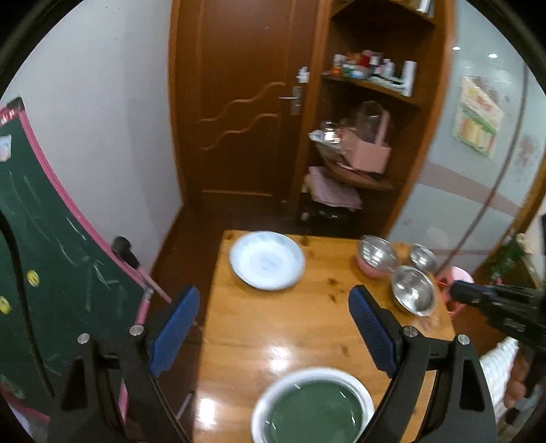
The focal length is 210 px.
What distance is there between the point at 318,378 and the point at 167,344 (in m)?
0.367

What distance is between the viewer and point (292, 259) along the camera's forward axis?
53.4 centimetres

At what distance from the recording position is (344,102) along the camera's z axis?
3.465 feet

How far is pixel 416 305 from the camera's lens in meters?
0.448

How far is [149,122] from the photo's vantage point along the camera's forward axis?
2.932ft

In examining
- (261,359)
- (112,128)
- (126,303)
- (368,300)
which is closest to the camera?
(368,300)

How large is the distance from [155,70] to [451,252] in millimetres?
2242

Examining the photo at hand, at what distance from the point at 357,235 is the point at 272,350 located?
988mm

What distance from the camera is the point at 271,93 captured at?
1065mm

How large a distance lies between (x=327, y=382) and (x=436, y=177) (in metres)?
0.932

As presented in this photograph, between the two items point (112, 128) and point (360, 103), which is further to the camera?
point (360, 103)

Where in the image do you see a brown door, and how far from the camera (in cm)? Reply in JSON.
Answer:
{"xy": [239, 119], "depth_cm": 118.2}

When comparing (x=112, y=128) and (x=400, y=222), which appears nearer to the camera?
(x=112, y=128)

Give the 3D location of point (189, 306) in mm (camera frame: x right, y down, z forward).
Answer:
(-41, 38, 95)

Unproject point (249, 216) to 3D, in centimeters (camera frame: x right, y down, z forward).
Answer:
(-17.7, -12.0, 168.8)

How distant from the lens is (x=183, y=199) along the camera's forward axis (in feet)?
5.197

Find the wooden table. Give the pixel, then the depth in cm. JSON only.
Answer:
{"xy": [290, 327], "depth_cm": 41.8}

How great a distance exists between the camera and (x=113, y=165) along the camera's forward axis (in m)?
0.686

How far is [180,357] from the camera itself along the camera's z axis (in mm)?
856

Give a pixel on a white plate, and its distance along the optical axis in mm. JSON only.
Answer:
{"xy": [267, 260], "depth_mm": 539}
